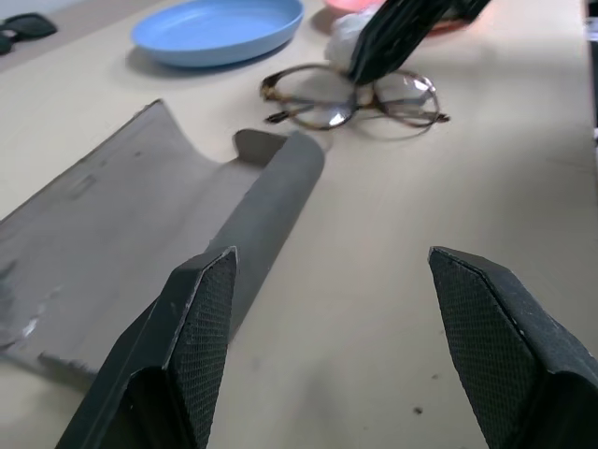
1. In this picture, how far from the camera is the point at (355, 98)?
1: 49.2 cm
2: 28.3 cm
2
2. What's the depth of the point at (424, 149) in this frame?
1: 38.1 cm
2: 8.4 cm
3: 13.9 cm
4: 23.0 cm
4
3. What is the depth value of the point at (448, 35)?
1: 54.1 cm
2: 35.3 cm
2
